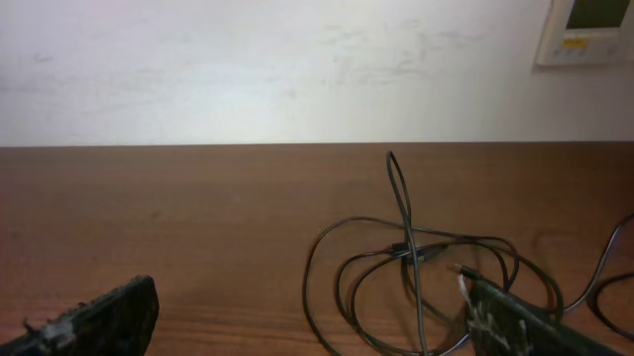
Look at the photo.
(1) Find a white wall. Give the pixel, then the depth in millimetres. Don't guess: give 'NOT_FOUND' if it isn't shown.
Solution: (296, 68), 571mm
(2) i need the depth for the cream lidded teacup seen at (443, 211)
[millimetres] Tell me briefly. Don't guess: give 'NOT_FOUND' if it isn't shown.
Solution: NOT_FOUND
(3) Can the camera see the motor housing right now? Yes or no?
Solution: No.
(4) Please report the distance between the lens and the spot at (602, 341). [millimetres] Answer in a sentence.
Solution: The camera's distance to the spot at (602, 341) comes out to 258mm.
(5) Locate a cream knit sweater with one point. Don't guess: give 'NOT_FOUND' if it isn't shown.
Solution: NOT_FOUND
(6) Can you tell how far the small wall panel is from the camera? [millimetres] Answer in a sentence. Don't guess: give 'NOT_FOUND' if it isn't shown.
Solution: The z-distance from the camera to the small wall panel is 497mm.
